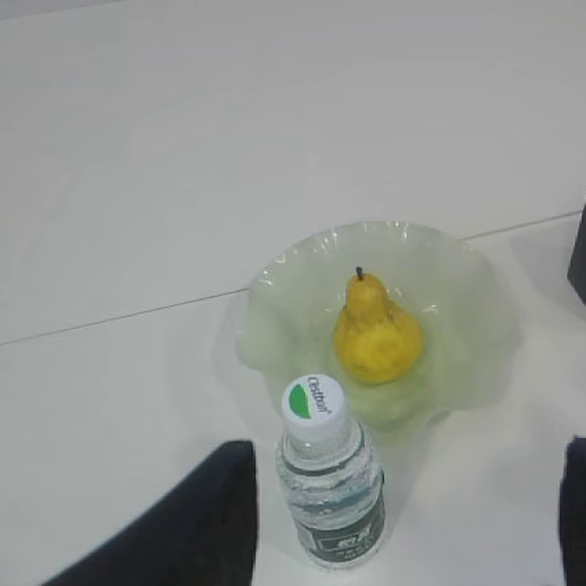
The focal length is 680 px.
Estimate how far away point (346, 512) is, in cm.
38.7
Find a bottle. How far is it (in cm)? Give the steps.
Pixel: (329, 474)
Edge pixels: (283, 485), (374, 455)
Size in the image = √((374 − 283)² + (485 − 455)²) = 96 px
Actual size ≈ 5.3 cm
Depth = focal length × actual size ÷ size in the image = 680 × 5.3 ÷ 96 = 37.5 cm
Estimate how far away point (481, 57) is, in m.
0.863
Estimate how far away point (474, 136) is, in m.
0.762
